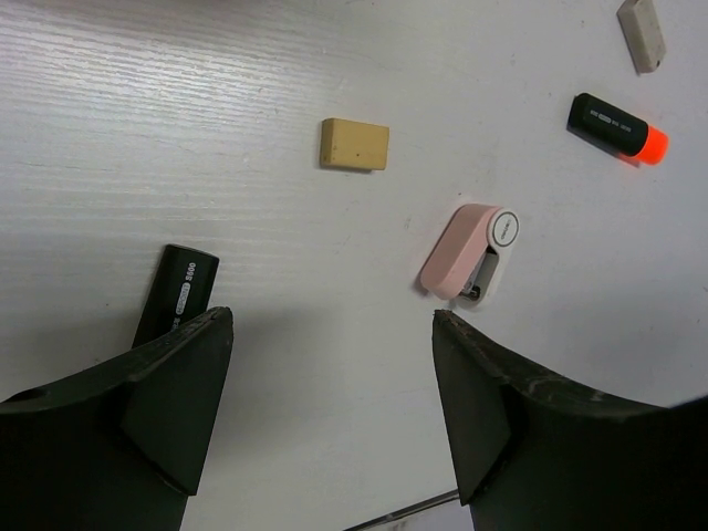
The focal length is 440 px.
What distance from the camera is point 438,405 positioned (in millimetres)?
300

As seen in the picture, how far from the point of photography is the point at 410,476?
11.89 inches

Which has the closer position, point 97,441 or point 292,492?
point 97,441

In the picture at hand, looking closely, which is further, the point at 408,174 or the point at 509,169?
the point at 509,169

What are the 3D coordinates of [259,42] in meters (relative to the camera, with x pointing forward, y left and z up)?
(0.192, 0.038, 0.101)

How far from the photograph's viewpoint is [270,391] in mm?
233

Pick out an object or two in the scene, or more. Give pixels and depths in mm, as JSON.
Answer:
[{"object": "clip", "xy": [470, 252], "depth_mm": 251}]

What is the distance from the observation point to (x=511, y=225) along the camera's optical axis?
0.847ft

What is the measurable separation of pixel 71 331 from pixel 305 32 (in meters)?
0.169

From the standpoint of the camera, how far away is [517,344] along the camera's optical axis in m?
0.327

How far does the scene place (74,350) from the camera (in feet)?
0.601

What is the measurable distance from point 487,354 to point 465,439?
25 mm

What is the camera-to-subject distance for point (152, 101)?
177 mm

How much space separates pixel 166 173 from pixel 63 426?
5.66 inches

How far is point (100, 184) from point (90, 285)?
0.043m

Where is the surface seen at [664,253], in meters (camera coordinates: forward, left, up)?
(0.407, -0.302, 0.015)

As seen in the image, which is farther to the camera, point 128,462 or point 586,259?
point 586,259

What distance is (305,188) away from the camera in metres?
0.218
